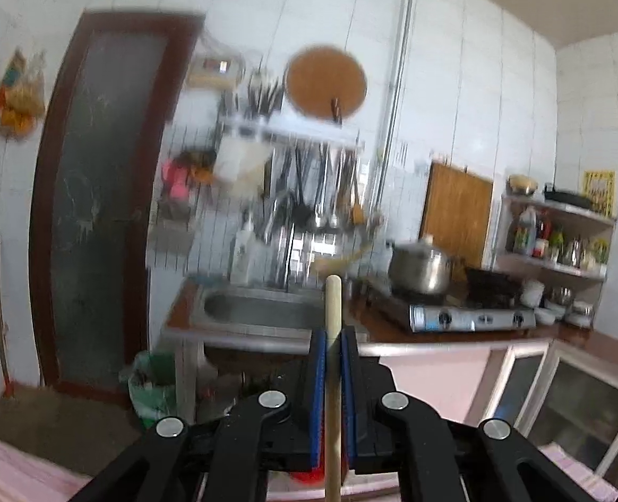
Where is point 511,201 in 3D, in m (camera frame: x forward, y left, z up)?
(1.604, -1.151, 0.291)

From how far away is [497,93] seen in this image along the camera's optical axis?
4.998ft

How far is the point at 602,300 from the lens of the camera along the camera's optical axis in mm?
1287

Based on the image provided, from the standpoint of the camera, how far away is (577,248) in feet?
4.330

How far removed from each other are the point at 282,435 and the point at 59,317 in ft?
5.456

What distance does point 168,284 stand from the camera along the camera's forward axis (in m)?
1.282

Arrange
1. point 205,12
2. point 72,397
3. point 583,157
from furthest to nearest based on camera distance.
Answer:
1. point 583,157
2. point 72,397
3. point 205,12

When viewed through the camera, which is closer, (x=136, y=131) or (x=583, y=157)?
(x=136, y=131)

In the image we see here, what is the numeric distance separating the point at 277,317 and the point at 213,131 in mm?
773

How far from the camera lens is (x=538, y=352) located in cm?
112.3

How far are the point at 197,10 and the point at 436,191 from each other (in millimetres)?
1420

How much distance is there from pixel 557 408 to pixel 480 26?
2.127 m

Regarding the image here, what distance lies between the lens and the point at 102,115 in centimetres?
111.7

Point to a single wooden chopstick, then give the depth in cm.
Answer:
(333,449), 10.8 cm

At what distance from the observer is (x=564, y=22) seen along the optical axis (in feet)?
4.079

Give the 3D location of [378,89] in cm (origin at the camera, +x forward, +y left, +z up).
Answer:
(136.0, -31.1, 74.8)

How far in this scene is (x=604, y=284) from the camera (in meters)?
1.284

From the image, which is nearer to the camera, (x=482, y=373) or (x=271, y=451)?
(x=271, y=451)
